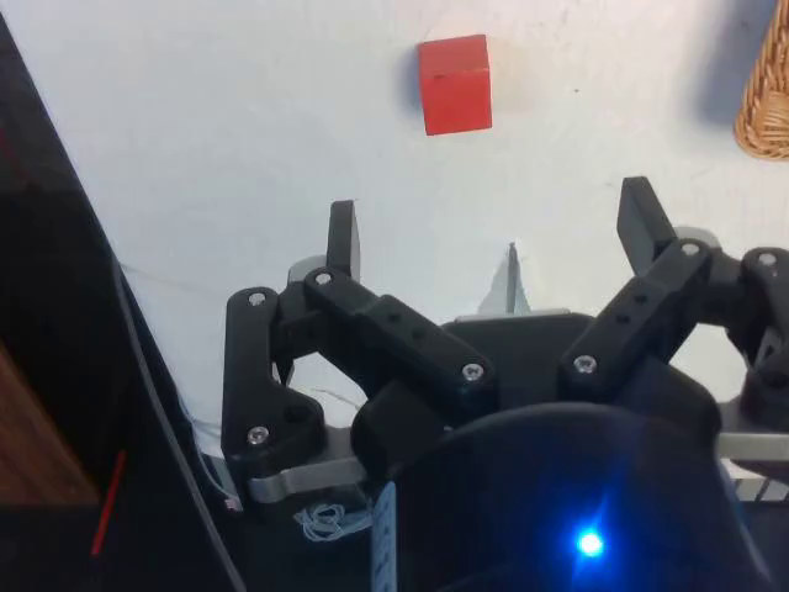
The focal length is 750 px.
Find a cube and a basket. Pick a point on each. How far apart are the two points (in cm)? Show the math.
Cube: pixel (454, 82), depth ~ 52.4 cm
Basket: pixel (767, 96), depth ~ 53.4 cm
Difference across the image ~ 22.2 cm
Depth difference = 53.4 - 52.4 = 1.0 cm
Straight-line distance = sqrt(difference across the image**2 + depth difference**2) = sqrt(22.2**2 + 1.0**2) = 22.2 cm
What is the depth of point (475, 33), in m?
0.553
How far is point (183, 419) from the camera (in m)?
0.935
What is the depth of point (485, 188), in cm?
65.6
